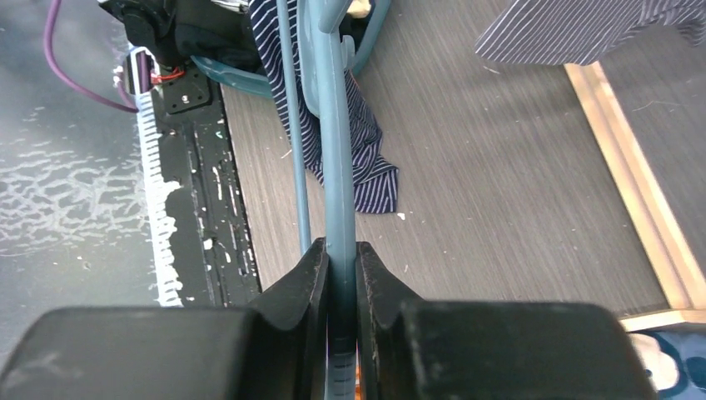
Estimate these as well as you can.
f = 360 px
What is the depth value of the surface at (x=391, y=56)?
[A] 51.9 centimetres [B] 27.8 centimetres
A
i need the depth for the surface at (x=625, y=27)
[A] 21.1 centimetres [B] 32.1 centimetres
B
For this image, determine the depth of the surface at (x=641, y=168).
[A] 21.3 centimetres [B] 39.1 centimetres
B
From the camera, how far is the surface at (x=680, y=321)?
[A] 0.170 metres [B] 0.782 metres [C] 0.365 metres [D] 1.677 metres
C
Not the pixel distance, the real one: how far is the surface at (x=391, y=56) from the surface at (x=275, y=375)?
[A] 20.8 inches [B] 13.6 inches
A
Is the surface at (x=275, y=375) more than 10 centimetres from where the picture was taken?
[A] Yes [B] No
B
